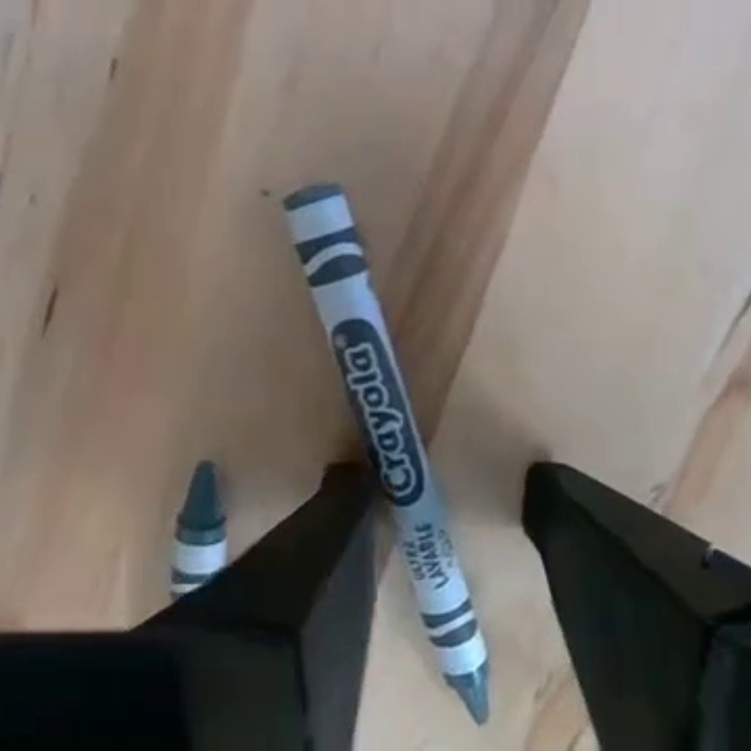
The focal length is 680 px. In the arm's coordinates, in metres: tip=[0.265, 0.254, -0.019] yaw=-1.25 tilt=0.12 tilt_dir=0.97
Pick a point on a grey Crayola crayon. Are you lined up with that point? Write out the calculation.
Grey Crayola crayon: at (384, 459)
Spot straight below the gripper: (473, 489)
Error right in the picture ≈ -0.012 m
Error up in the picture ≈ 0.011 m
Picture right, in the arm's axes = (cos(yaw), sin(yaw)) = (cos(-1.25), sin(-1.25)) = (0.315, -0.949)
Picture up, in the arm's axes = (-sin(yaw), cos(yaw)) = (0.949, 0.315)
Move = error right × picture right + error up × picture up = -0.012 × (0.315, -0.949) + 0.011 × (0.949, 0.315) = (0.007, 0.015) m
Target = tip + move = (0.265, 0.254) + (0.007, 0.015) = (0.272, 0.269) m
Distance to move = √(0.007² + 0.015²) = 0.017 m
Lined up (within 0.02 m)? 0.017 < 0.02, so yes
